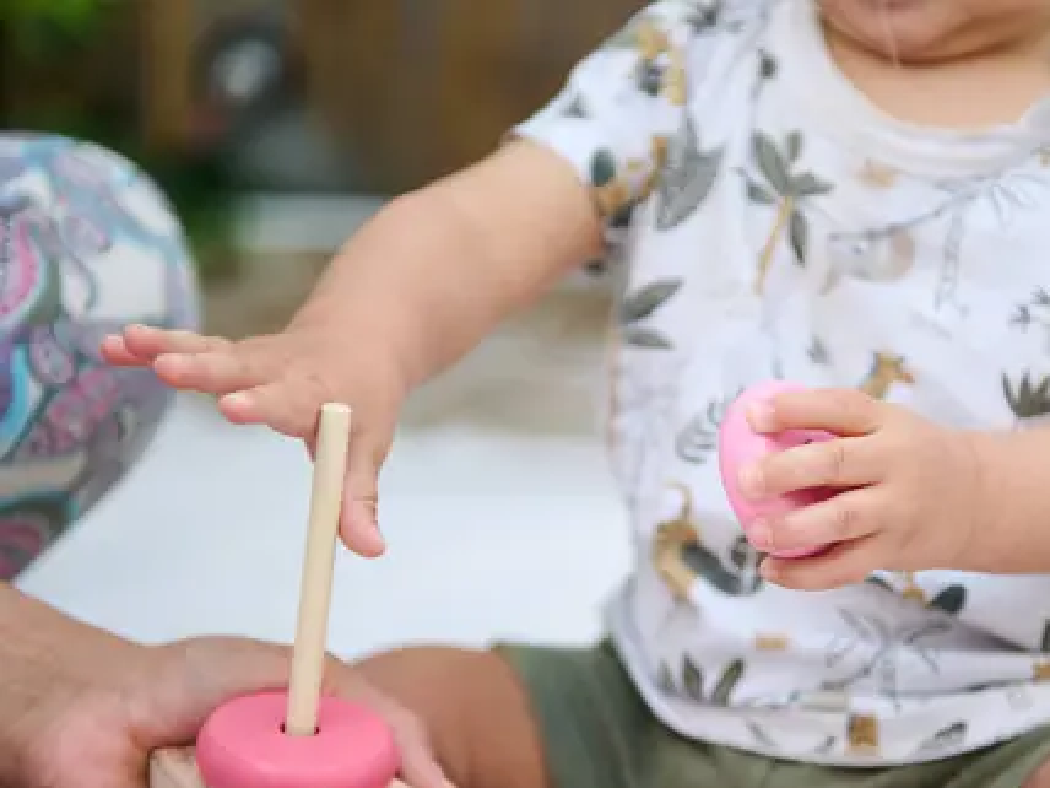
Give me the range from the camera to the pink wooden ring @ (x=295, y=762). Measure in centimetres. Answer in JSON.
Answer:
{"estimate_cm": 83.2}
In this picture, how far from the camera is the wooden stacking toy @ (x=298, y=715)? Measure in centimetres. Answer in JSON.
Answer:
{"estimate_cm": 84.6}
